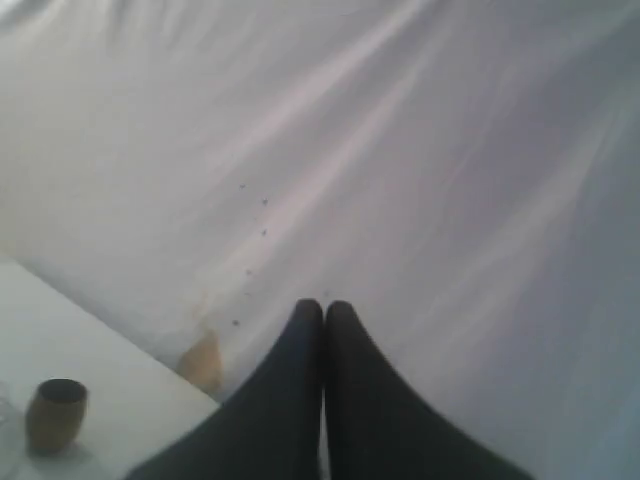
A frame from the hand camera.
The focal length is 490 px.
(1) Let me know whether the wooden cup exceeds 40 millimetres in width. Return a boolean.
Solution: True
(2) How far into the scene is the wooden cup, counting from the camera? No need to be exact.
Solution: 649 millimetres.
